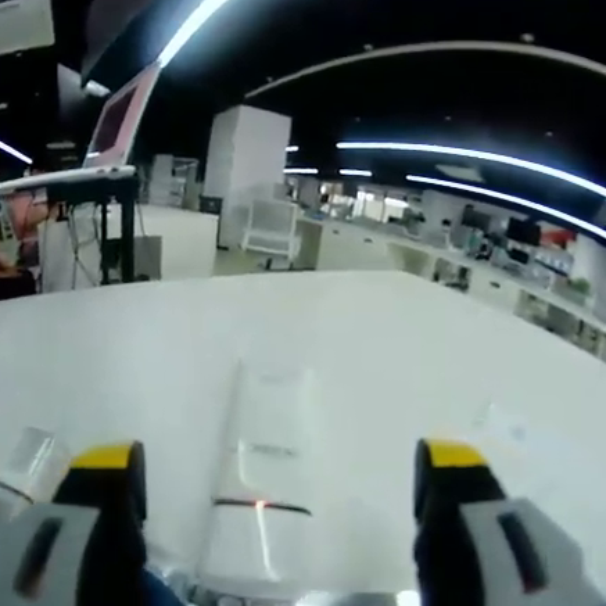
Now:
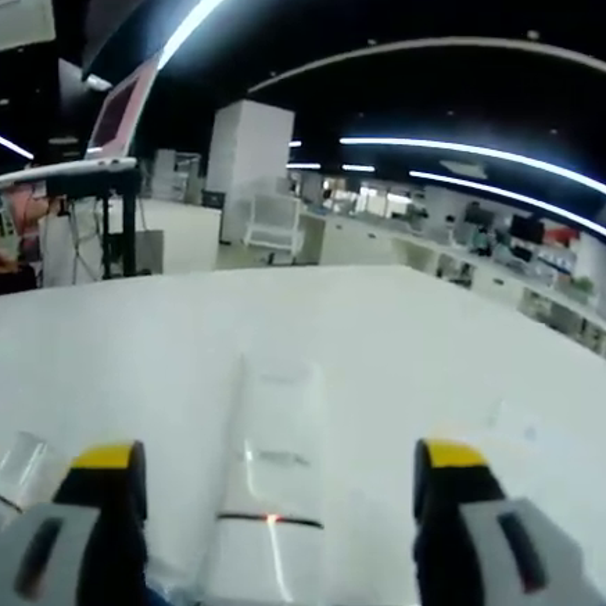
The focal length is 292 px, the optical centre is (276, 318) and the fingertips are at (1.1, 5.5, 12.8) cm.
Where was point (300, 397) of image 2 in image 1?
[294, 396]
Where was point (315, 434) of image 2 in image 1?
[305, 430]
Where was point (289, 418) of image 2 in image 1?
[283, 415]
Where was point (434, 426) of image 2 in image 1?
[424, 426]
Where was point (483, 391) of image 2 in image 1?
[474, 393]
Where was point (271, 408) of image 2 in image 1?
[266, 407]
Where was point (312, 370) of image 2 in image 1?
[305, 373]
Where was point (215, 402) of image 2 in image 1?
[212, 403]
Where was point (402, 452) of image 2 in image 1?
[392, 449]
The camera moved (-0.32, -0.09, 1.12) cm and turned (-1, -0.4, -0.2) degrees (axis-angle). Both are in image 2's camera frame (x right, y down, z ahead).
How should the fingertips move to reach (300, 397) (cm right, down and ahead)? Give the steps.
Match in image 1: (294, 396)
Lens distortion: small
With the camera's turn undone = (294, 396) rotated by (1, 0.4, 0.2) degrees = (296, 391)
Parallax in y = 391 − 397 = -6 px, too small to triangulate
Depth ≈ 17.4 cm
Right of the camera = (x − centre x) × depth / focal length = (300 − 276) × 17.4 / 292 = 1.4 cm
Down from the camera = (y − centre y) × depth / focal length = (397 − 318) × 17.4 / 292 = 4.7 cm
Offset = (right, down, depth) − fingertips = (1.4, 4.7, 17.4) − (1.1, 5.5, 12.8) = (0.3, -0.8, 4.6) cm
Would the fingertips close on that exact spot? no
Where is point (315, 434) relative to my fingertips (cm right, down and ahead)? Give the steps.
Match in image 1: (305, 430)
Lens distortion: small
With the camera's turn undone = (305, 430) rotated by (1, 0.4, 0.2) degrees = (306, 424)
Parallax in y = 424 − 434 = -10 px
Pixels from centre = 424 − 318 = 106 px
Depth = (focal length × move down − pixels from centre × move ahead) / parallax = (292 × (-0.09) − 106 × 1.12) / (-10) = (-26.28 − 118.72) / (-10) = -145 / (-10) = 14.5 cm
Right of the camera ≈ 2.0 cm
Down from the camera ≈ 6.2 cm
Offset = (right, down, depth) − fingertips = (2.0, 6.2, 14.5) − (1.1, 5.5, 12.8) = (0.9, 0.7, 1.7) cm
Would the fingertips close on that exact spot? no
